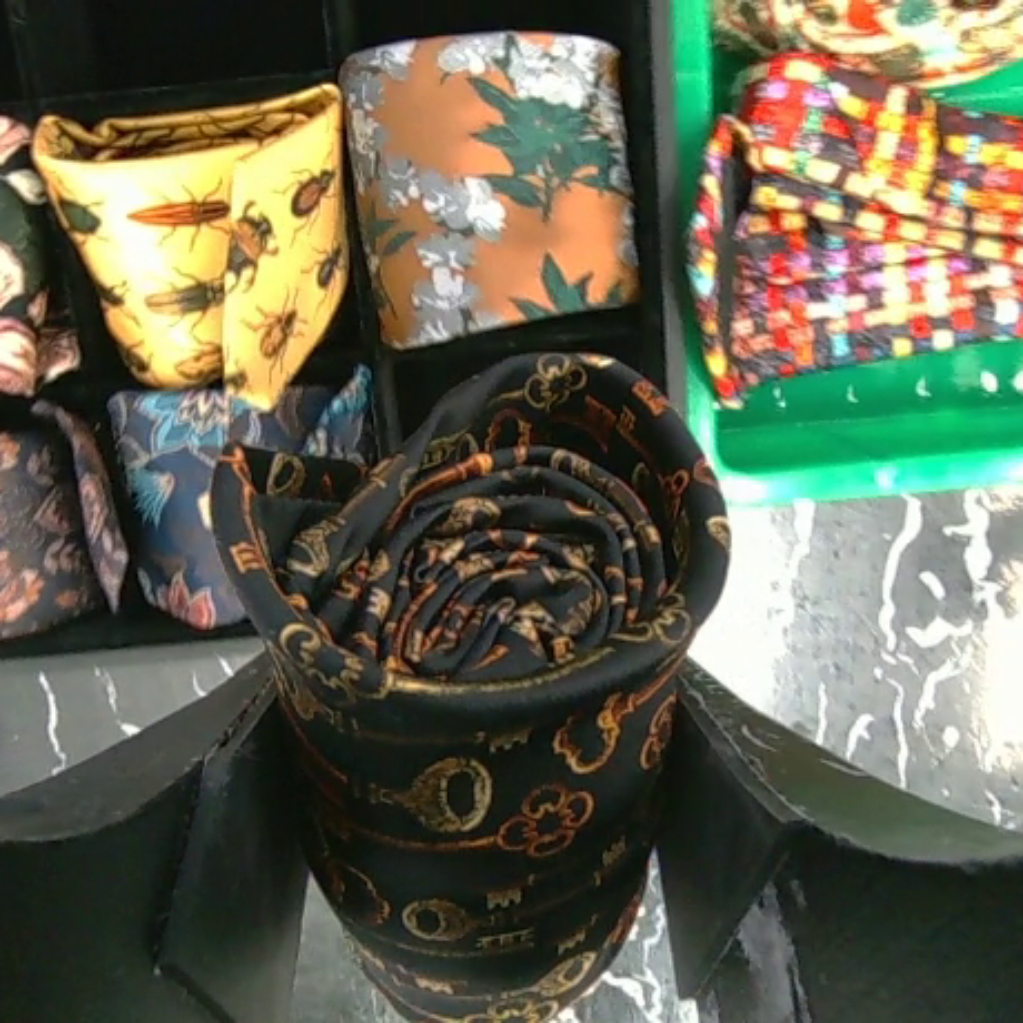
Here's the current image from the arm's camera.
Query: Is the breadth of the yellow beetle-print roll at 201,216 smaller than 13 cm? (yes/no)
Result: yes
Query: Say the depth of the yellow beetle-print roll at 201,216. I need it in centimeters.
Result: ~22.7 cm
